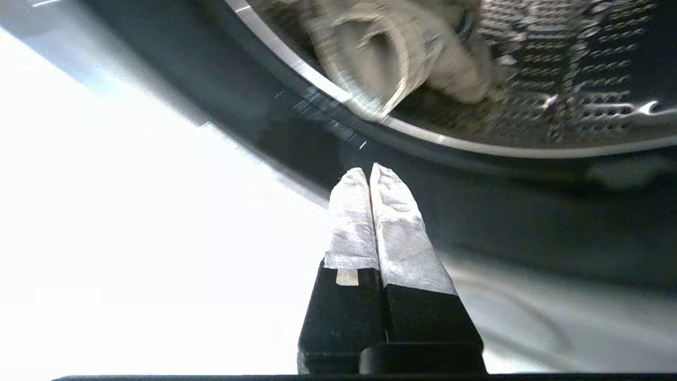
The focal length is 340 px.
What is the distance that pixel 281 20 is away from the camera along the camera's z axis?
0.33 m
